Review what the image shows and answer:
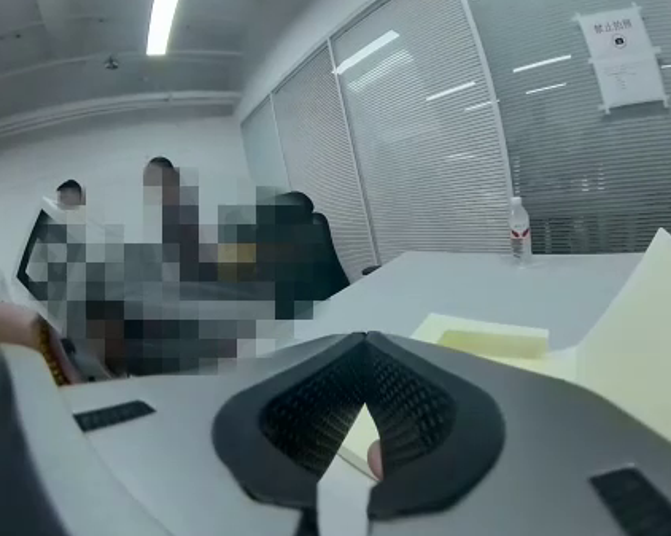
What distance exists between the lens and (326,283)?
1266 mm

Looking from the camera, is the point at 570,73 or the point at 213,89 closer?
the point at 570,73

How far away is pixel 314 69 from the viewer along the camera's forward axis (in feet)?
5.239

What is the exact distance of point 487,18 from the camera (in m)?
0.629

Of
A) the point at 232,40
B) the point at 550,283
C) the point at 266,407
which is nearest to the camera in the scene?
the point at 266,407

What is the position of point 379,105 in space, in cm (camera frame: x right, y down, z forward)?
(26.8, -106.7, 133.0)

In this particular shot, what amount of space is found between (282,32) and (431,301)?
2726 mm

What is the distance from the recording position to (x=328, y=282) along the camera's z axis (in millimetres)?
1272

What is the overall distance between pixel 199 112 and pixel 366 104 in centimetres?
263.2

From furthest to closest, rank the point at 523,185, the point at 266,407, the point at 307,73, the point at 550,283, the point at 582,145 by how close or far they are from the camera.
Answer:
1. the point at 307,73
2. the point at 523,185
3. the point at 582,145
4. the point at 550,283
5. the point at 266,407

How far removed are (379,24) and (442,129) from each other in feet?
2.883

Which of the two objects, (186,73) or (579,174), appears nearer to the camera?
(579,174)

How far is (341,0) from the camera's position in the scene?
1121mm

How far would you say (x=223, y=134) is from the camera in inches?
114.09

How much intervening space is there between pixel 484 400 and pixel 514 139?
4.322ft

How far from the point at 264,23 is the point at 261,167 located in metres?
1.722

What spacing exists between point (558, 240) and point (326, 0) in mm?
2387

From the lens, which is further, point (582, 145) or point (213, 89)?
point (213, 89)

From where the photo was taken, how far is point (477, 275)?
672mm

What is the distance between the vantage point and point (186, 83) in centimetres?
227.7

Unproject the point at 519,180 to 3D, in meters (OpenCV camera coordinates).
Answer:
(0.918, -0.410, 0.930)

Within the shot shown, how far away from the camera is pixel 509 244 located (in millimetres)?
1099

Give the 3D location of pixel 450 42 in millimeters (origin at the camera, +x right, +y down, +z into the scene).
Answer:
(588, -1187, 824)
